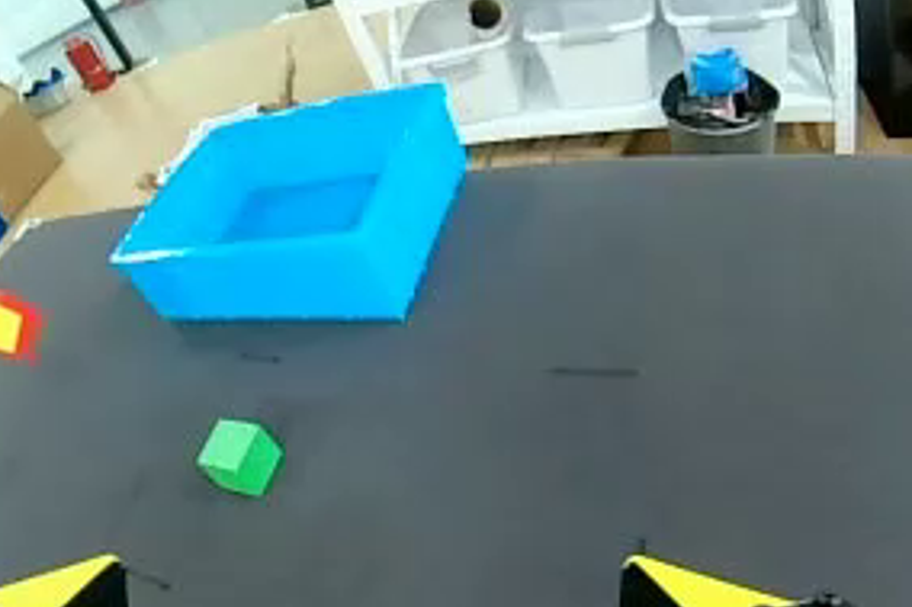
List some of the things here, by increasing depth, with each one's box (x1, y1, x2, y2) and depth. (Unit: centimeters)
green cube: [199, 418, 283, 498], 35.1 cm
blue plastic bin: [112, 84, 466, 321], 52.7 cm
trash can: [662, 71, 780, 154], 116.6 cm
red fire extinguisher: [64, 35, 116, 93], 382.0 cm

